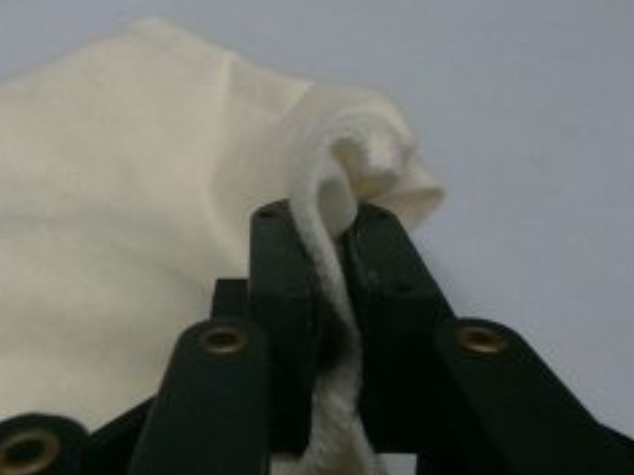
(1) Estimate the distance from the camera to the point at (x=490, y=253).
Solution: It's 0.176 meters away.
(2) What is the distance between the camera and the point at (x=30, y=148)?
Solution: Its depth is about 0.117 meters.
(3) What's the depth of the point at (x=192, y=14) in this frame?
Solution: 0.208 meters, roughly.
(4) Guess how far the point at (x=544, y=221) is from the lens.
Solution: Roughly 0.186 meters.
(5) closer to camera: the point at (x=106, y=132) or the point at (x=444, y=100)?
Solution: Should be the point at (x=106, y=132).
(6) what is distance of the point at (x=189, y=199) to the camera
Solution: About 0.121 meters from the camera.
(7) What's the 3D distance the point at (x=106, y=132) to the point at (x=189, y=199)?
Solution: It comes to 0.026 meters.
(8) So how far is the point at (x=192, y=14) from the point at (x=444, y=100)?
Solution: approx 0.096 meters
